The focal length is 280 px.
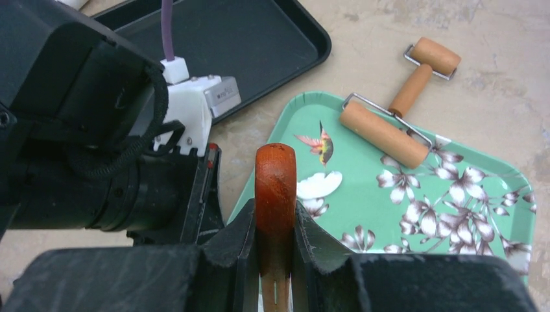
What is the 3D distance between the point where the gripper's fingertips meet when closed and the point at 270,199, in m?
0.049

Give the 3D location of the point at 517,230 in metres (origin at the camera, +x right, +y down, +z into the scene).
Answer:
(0.266, 0.079, 0.311)

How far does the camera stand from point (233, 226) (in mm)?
103

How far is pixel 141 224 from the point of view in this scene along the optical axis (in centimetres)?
18.4

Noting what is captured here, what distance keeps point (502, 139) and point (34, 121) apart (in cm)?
45.7

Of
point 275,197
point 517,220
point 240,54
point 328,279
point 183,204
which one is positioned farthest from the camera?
point 240,54

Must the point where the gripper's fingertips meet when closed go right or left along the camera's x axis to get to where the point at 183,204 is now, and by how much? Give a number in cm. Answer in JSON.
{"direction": "left", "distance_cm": 6.7}

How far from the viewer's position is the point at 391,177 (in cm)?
33.4

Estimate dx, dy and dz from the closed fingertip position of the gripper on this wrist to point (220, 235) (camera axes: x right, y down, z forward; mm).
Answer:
(-18, -1, -55)

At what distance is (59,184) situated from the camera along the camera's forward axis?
137 millimetres

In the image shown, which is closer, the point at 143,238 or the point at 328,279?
the point at 328,279

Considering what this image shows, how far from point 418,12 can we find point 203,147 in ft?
1.351

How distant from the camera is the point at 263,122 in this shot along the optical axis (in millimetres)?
360

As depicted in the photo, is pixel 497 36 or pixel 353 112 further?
pixel 497 36

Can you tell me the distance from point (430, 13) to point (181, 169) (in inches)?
17.41

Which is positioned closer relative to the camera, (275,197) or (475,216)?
(275,197)

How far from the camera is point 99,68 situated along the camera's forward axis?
121 mm

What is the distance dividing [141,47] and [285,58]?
0.205m

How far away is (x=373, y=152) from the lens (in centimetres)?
34.5

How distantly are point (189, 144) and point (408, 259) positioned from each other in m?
0.195

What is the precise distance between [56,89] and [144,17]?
1.192ft

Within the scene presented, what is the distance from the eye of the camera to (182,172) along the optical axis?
0.205 meters

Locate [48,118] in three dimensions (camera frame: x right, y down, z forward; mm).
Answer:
(-97, -17, 117)

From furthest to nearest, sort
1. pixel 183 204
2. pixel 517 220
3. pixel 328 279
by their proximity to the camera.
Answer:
pixel 517 220 → pixel 183 204 → pixel 328 279

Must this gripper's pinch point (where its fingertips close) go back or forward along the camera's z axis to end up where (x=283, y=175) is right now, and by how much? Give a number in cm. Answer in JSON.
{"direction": "back", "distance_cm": 4.8}

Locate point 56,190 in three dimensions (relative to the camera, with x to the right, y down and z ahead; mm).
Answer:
(-109, 15, 136)

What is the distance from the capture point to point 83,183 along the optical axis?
0.146 metres
